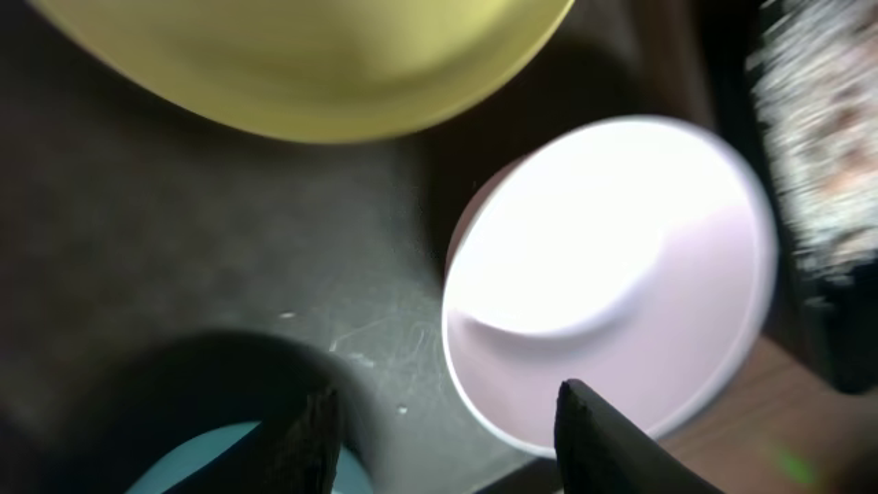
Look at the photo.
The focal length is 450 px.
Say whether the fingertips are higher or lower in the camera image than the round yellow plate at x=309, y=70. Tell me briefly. The fingertips are lower in the camera image.
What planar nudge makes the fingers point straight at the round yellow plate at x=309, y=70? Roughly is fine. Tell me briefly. That's 5 centimeters left and 6 centimeters up.
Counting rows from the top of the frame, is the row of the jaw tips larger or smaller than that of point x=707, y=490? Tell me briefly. The row number is smaller for the jaw tips.
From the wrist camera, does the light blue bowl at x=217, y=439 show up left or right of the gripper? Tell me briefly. Left for the light blue bowl at x=217, y=439.
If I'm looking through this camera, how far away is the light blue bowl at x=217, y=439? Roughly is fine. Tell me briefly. I'd estimate 18 centimeters.
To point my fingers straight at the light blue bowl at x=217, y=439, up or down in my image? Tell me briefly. In the picture, down.
